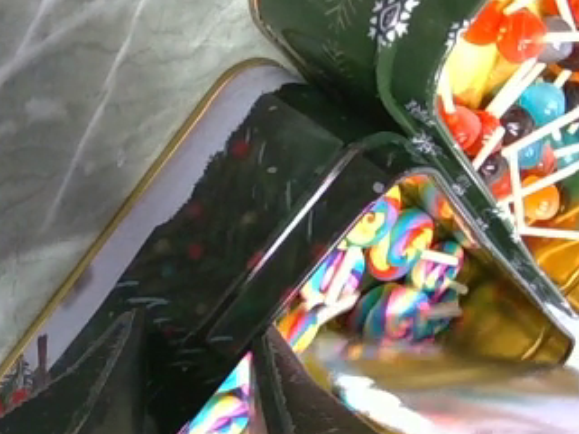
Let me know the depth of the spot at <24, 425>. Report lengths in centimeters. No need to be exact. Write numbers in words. eight centimetres
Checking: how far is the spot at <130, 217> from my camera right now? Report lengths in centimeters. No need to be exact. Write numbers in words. seventeen centimetres
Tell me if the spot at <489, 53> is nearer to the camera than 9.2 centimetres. no
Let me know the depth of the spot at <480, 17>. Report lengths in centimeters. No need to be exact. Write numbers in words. twenty-one centimetres
